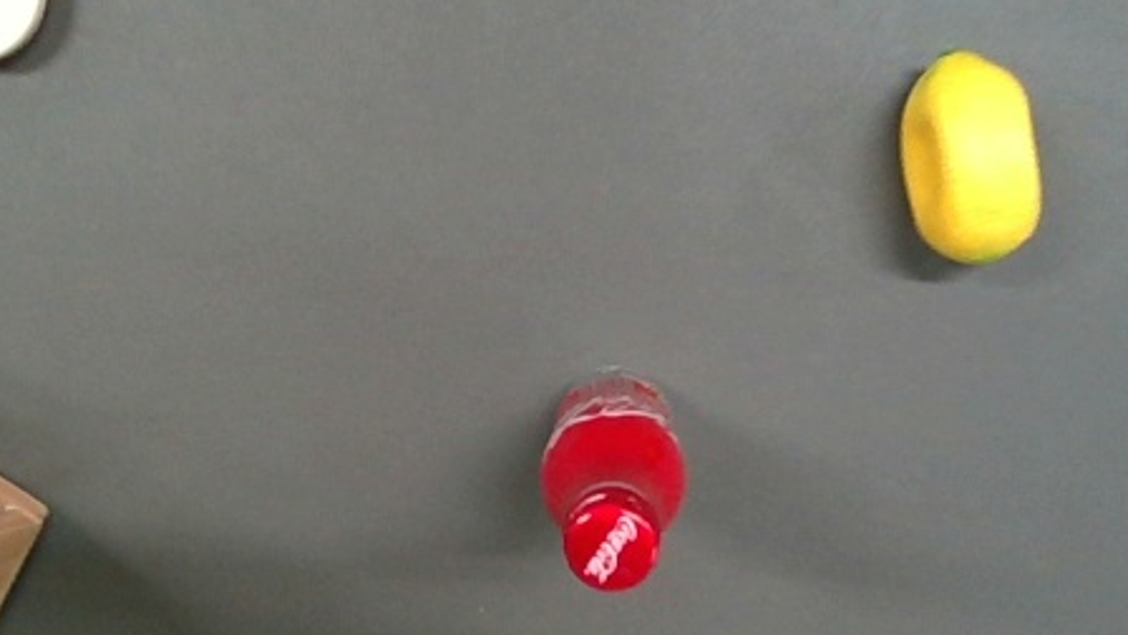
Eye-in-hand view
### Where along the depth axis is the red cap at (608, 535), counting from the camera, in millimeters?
Maybe 268 mm.

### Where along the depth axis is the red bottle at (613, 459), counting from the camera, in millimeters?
Maybe 313 mm.

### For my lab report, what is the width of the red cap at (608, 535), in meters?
It's about 0.026 m across.

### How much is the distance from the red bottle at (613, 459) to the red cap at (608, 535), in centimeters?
Best guess: 4.8 cm.

